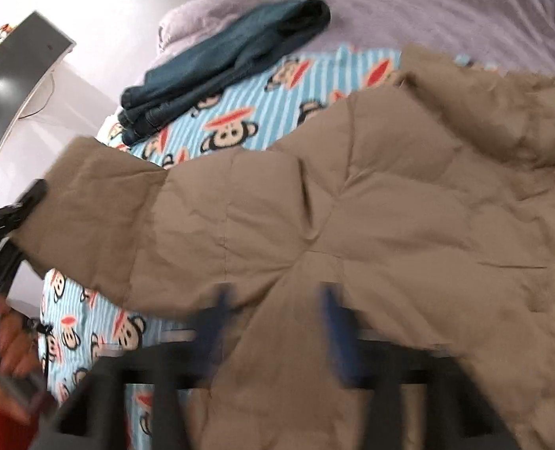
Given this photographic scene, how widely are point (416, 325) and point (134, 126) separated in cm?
50.4

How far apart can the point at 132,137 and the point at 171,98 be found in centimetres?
10.8

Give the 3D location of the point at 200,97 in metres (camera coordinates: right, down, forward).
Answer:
(-0.128, -0.213, 0.352)

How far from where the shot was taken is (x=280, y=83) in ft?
0.967

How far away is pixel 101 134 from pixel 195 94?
0.331 metres

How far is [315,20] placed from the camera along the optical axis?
0.334 metres

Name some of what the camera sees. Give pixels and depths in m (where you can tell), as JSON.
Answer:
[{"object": "blue striped monkey-print blanket", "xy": [282, 89], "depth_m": 0.288}, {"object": "monitor", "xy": [9, 81]}, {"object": "tan quilted jacket", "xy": [380, 216]}]

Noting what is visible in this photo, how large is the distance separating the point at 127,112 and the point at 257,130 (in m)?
0.288

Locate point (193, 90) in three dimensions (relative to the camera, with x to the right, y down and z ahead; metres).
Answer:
(-0.145, -0.232, 0.357)

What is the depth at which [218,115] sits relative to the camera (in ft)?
1.035

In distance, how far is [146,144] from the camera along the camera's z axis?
0.367 meters

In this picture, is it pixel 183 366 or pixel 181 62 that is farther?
pixel 181 62

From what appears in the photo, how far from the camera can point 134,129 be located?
1.245 ft

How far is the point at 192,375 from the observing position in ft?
0.198

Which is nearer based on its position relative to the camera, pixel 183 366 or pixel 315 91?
pixel 183 366

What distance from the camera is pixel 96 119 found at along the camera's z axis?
0.932 m

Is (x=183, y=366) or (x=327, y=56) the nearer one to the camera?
(x=183, y=366)

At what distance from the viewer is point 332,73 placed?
26.8 cm
